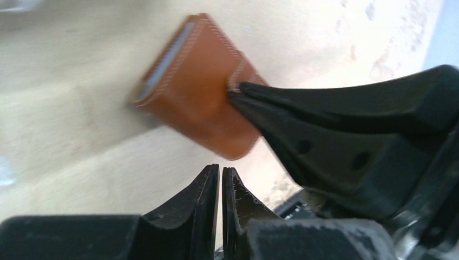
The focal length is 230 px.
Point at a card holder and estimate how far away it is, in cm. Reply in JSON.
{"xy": [200, 67], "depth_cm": 14.4}
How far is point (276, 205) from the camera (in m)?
0.33
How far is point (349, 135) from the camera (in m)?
0.08
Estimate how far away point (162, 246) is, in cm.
4.6
